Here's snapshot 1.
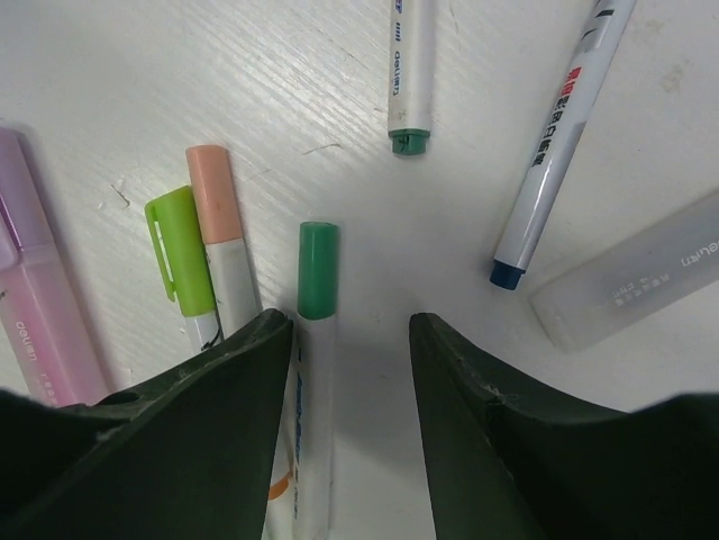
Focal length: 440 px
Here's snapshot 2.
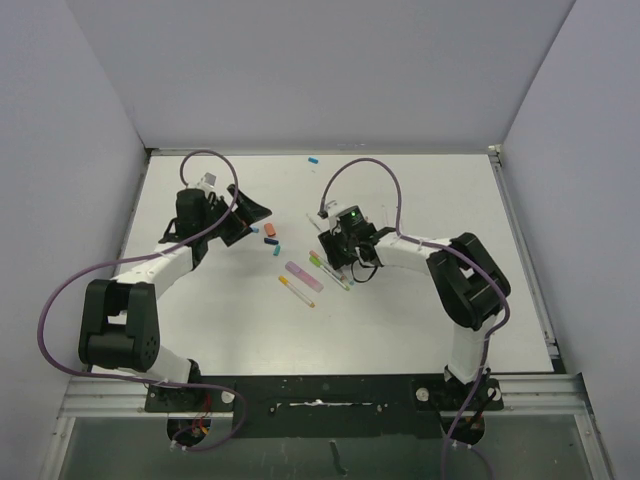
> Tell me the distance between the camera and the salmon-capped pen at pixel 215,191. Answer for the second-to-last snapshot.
Roughly 13.7 centimetres.
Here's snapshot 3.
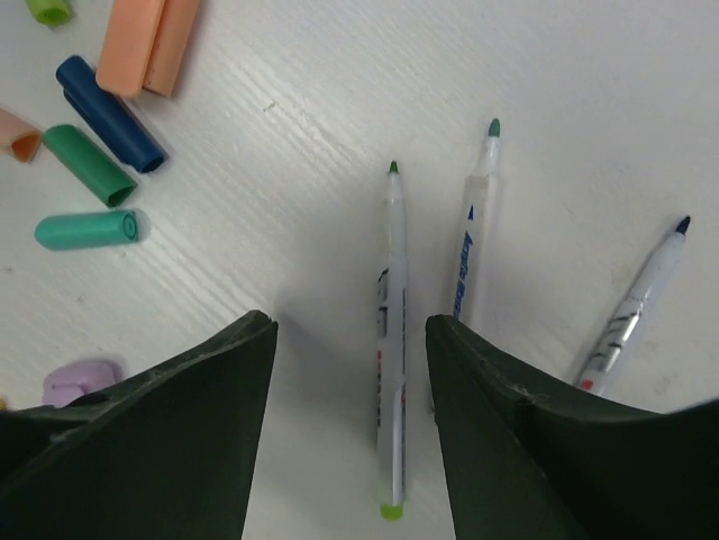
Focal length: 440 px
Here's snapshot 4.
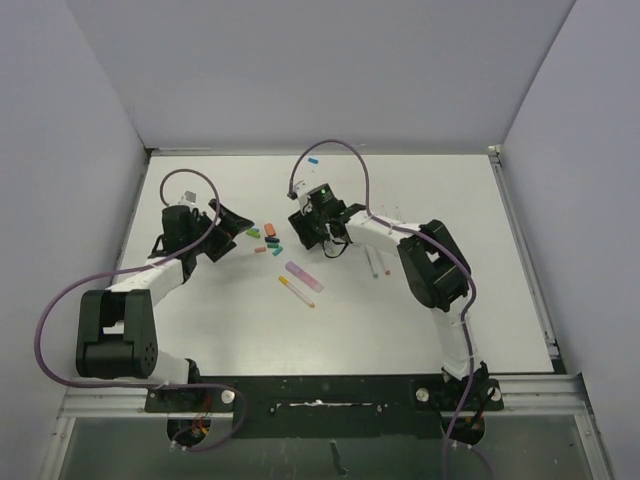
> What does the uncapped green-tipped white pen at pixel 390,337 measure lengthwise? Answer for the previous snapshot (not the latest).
Roughly 13.8 centimetres.
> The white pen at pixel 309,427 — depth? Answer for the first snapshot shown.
Roughly 15.3 centimetres.
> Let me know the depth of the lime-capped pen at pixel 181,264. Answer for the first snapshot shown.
Roughly 14.0 centimetres.
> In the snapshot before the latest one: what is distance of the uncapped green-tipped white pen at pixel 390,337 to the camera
Roughly 16.4 centimetres.
